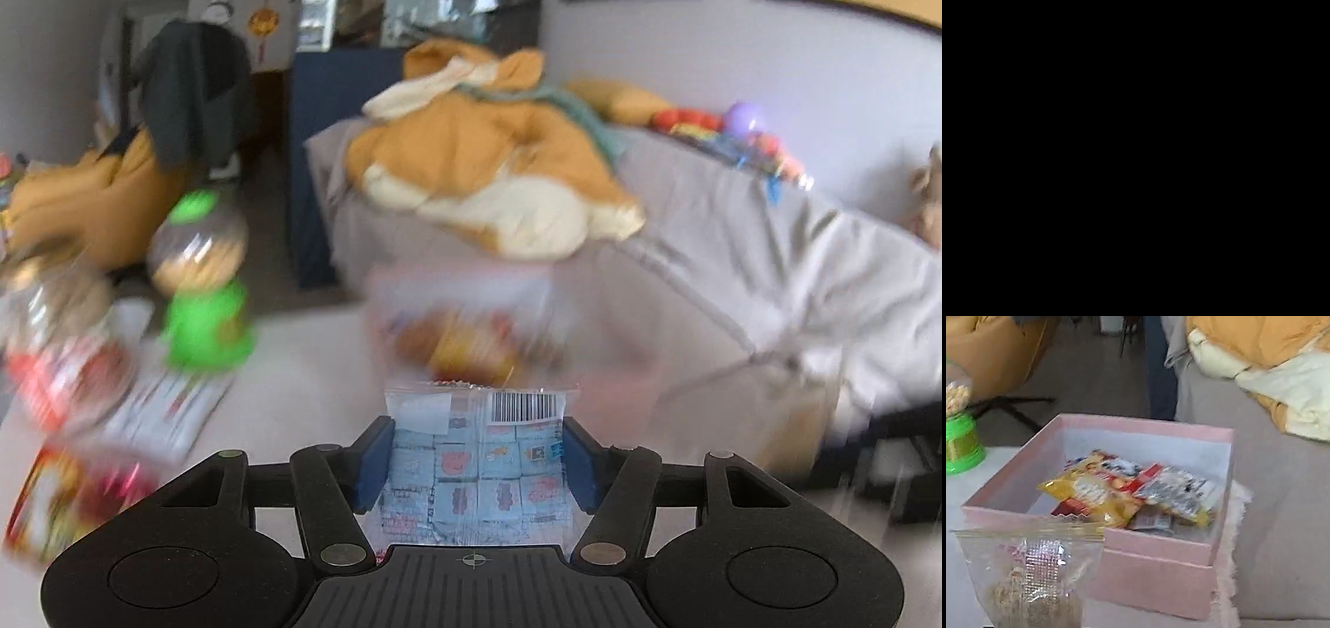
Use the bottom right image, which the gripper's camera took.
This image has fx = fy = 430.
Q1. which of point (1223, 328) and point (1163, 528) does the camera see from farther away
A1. point (1223, 328)

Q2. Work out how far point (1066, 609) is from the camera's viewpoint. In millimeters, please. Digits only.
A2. 111

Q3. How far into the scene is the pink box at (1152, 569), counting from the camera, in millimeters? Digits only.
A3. 288

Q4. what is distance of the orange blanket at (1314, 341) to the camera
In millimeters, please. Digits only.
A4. 864

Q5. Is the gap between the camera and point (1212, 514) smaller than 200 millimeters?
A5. no

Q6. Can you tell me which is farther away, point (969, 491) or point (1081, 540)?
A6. point (969, 491)

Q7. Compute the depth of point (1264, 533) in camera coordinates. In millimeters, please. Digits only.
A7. 540

